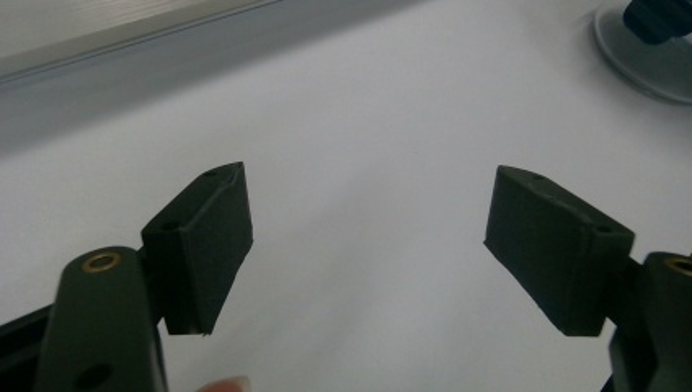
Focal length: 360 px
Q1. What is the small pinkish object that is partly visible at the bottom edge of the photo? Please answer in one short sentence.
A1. It appears to be the tip of a person's finger.

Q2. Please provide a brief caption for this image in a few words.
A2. Dark gripper with jaws held open

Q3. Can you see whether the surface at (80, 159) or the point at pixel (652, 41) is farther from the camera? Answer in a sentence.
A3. The point at pixel (652, 41), it's more distant.

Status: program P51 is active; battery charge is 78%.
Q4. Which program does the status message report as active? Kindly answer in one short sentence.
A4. The active program is P51.

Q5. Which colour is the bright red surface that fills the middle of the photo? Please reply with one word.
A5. White

